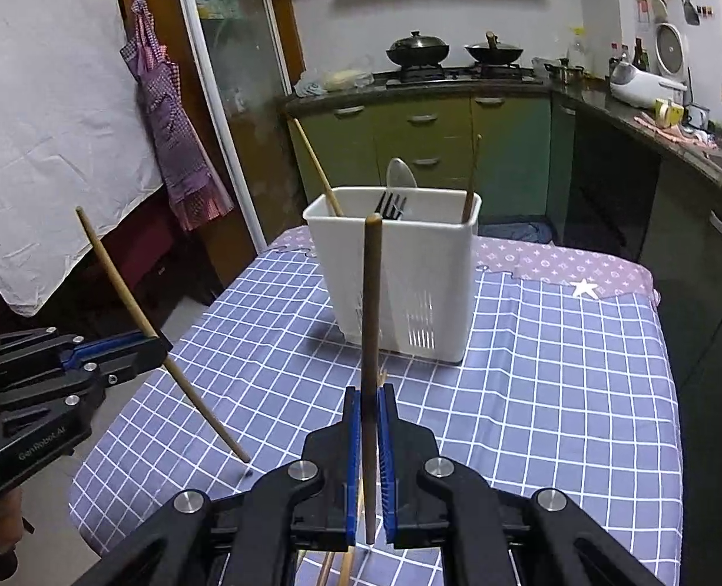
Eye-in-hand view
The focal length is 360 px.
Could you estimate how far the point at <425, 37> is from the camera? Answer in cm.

~145.5 centimeters

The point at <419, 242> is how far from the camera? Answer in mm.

~270 millimeters

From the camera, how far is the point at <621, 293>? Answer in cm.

~37.8 centimeters

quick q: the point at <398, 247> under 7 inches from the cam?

no

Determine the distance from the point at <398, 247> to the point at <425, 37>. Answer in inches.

~68.1 inches

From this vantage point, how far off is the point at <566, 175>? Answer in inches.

~54.0 inches

